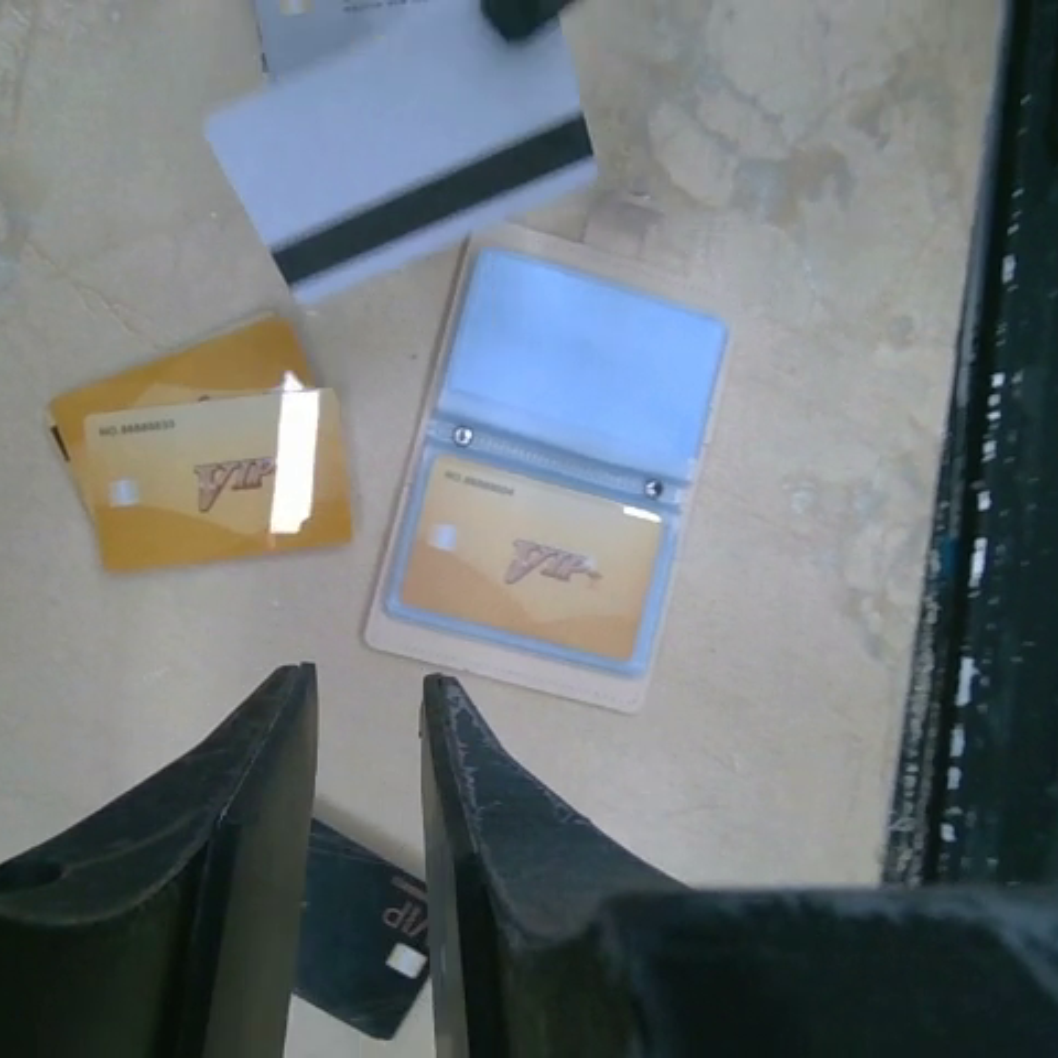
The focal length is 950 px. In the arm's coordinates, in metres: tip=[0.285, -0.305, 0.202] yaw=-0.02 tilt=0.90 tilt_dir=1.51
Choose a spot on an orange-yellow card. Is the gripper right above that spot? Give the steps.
Orange-yellow card: pixel (212, 479)
Where the gripper would land: (358, 633)
Gap right in the picture ≈ -0.050 m
Gap up in the picture ≈ 0.052 m
Picture right, in the arm's axes = (cos(yaw), sin(yaw)) = (cos(-0.02), sin(-0.02)) = (1.000, -0.020)
Picture up, in the arm's axes = (-sin(yaw), cos(yaw)) = (0.020, 1.000)
Move = gap right × picture right + gap up × picture up = -0.050 × (1.000, -0.020) + 0.052 × (0.020, 1.000) = (-0.049, 0.053) m
Target = tip + move = (0.285, -0.305) + (-0.049, 0.053) = (0.236, -0.252) m
Length of the move = √((-0.049)² + 0.053²) = 0.072 m
Lined up (within 0.02 m)? 0.072 ≥ 0.02, so no
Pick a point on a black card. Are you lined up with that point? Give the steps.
Black card: pixel (366, 898)
Where the gripper would land: (358, 633)
Gap right in the picture ≈ 0.004 m
Gap up in the picture ≈ -0.091 m
Picture right, in the arm's axes = (cos(yaw), sin(yaw)) = (cos(-0.02), sin(-0.02)) = (1.000, -0.020)
Picture up, in the arm's axes = (-sin(yaw), cos(yaw)) = (0.020, 1.000)
Move = gap right × picture right + gap up × picture up = 0.004 × (1.000, -0.020) + (-0.091) × (0.020, 1.000) = (0.002, -0.091) m
Target = tip + move = (0.285, -0.305) + (0.002, -0.091) = (0.287, -0.396) m
Length of the move = √(0.002² + (-0.091)²) = 0.091 m
Lined up (within 0.02 m)? 0.091 ≥ 0.02, so no
